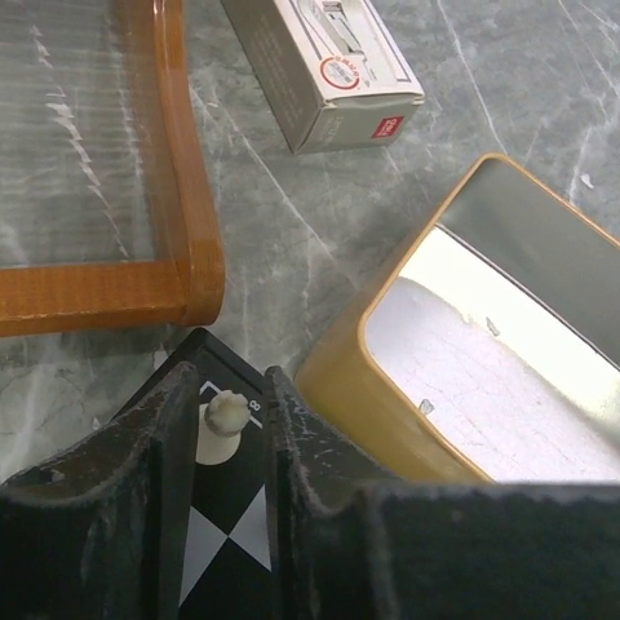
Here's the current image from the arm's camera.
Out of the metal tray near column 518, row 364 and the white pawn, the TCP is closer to the white pawn.
